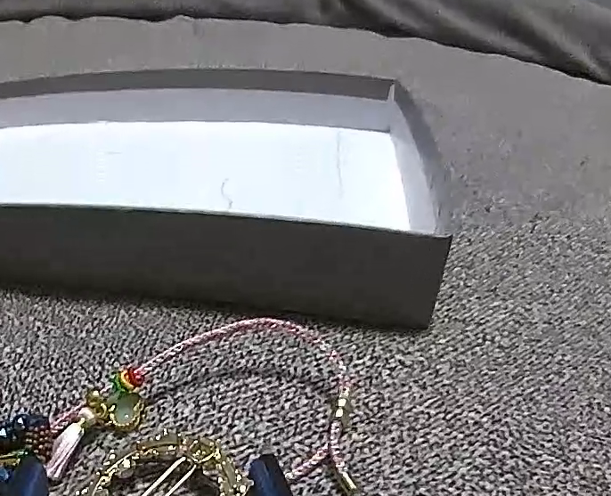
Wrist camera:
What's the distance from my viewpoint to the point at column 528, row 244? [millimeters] Approx. 248 millimeters
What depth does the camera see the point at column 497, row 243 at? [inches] Approx. 9.6 inches
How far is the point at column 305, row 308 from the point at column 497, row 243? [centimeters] Approx. 11.0 centimeters
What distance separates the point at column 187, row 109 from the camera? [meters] Approx. 0.344 meters
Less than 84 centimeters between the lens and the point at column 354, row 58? Yes
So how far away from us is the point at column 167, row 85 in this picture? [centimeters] Approx. 33.8 centimeters
